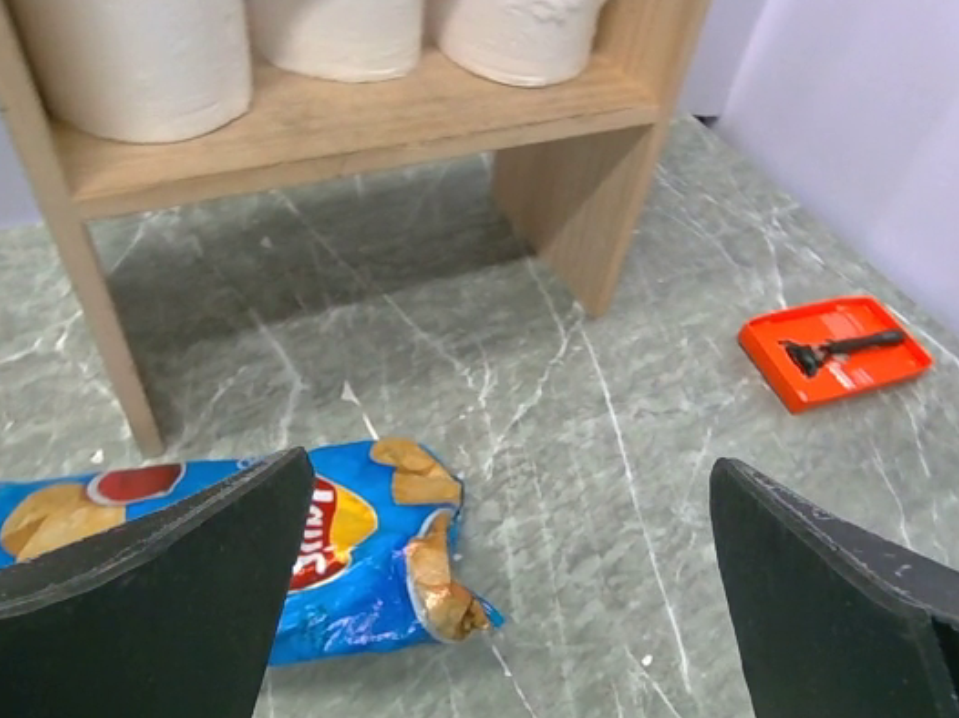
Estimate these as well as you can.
How far is it, along the gripper's heading, from the fingertips to the blue chip bag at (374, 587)? Give it in cm. Use a full sentence.
The remaining forward travel before the fingers are even with the blue chip bag is 8.0 centimetres.
How far is it, along the gripper's heading, from the fingertips to the white roll at (338, 10)? Give it in cm. Use a full sentence.
The remaining forward travel before the fingers are even with the white roll at (338, 10) is 35.6 centimetres.
left or right of the gripper, the white roll at (338, 10)? Use a full sentence.
To bring the tool in line with the white roll at (338, 10), nudge it left.
gripper to the blue chip bag: go left or go right? Use a full sentence.
To reach the blue chip bag, the hand has to go left.
